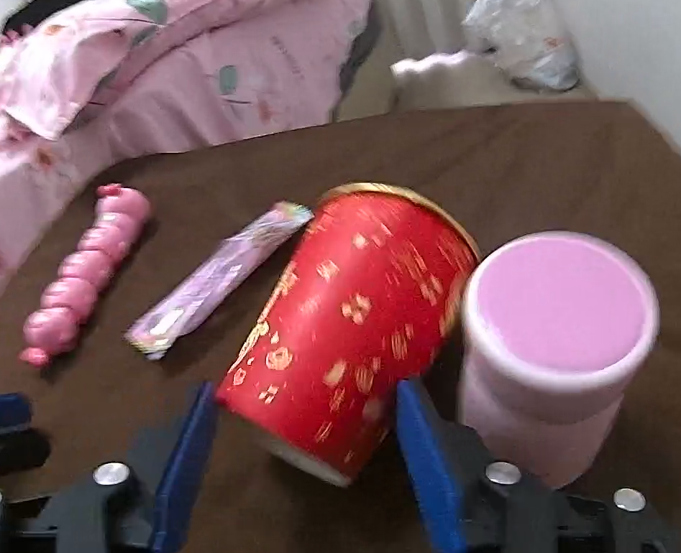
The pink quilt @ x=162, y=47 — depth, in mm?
~405 mm
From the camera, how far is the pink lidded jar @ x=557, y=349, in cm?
~8.6 cm
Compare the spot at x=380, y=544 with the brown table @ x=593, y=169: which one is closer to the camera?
The spot at x=380, y=544
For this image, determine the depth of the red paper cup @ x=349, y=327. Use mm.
~116 mm
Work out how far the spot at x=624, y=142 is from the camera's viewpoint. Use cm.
~24.7 cm
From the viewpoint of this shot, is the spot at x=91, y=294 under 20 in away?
Yes
